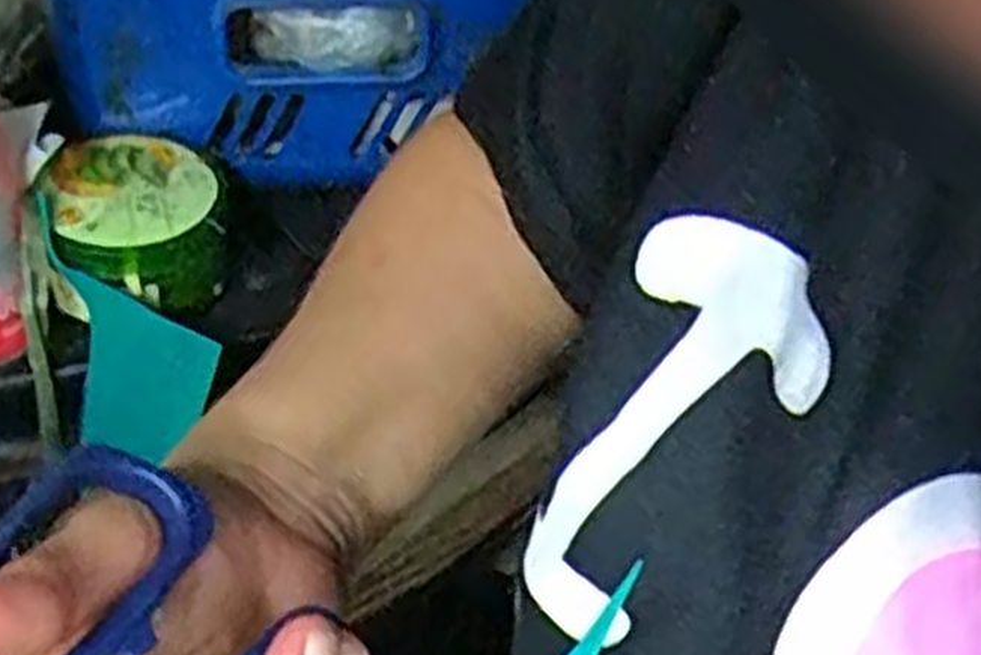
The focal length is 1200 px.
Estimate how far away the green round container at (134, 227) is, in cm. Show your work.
Endpoints: (48, 227), (226, 227)
True span: about 9.2 cm
Span in the image = 226 - 48 = 178 px
Depth = focal length * true span / span in the image = 1200 * 9.2 / 178 = 62.0 cm
